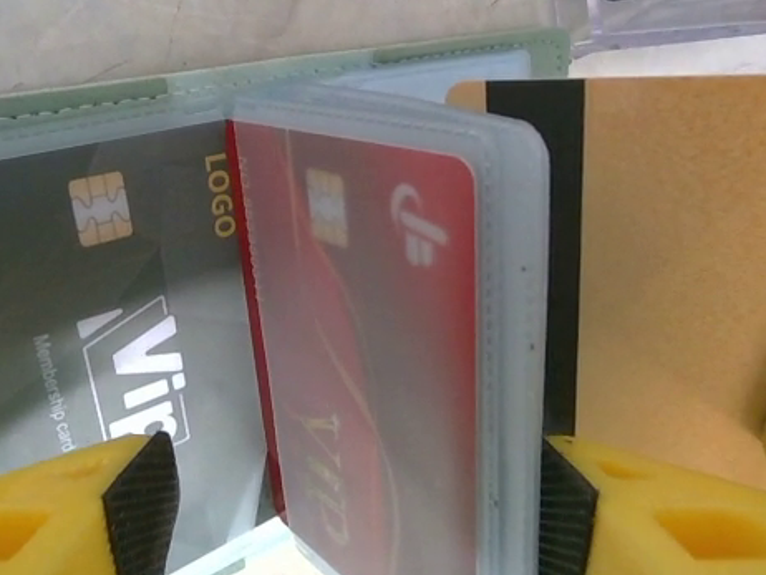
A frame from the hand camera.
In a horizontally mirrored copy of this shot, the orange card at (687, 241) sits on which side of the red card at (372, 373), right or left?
Left

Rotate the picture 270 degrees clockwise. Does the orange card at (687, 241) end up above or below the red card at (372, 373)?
Above

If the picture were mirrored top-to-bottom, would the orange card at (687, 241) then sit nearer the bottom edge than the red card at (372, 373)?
Yes

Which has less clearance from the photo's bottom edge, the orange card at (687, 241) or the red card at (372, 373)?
The red card

